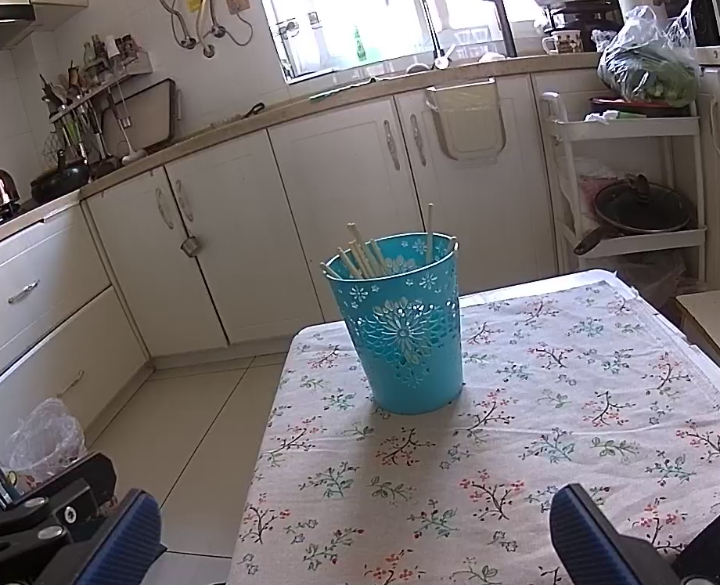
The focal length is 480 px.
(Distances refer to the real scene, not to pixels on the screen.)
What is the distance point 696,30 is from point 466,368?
37.72 inches

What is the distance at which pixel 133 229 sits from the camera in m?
1.520

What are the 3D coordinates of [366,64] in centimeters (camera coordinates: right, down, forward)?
(2.6, -88.9, 172.8)

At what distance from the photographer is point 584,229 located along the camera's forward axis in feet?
3.691

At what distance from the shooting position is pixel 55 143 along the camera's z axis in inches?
71.57

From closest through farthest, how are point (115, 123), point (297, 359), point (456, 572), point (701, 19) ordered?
point (456, 572), point (297, 359), point (701, 19), point (115, 123)

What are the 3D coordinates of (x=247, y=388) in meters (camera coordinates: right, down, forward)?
(-0.361, 0.301, 1.496)

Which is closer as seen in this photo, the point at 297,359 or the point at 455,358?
the point at 455,358

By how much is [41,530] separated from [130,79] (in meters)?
2.161

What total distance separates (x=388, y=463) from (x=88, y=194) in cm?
153.9

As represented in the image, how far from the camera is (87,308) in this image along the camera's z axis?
1469 mm

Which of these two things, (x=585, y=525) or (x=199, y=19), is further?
(x=199, y=19)

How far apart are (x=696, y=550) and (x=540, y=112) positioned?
3.869 ft

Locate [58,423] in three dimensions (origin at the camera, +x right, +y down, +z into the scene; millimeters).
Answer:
(-747, 298, 990)

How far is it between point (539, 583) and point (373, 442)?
0.759 ft

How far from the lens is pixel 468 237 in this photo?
4.441ft

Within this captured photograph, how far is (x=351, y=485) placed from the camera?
411 mm

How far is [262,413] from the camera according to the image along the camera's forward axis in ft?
4.391

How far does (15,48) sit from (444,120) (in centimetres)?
206.6

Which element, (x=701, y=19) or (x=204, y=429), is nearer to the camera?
(x=701, y=19)

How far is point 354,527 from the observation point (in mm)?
362

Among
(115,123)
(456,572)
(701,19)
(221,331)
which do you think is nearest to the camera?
(456,572)

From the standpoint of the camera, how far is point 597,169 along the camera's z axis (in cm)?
111.6
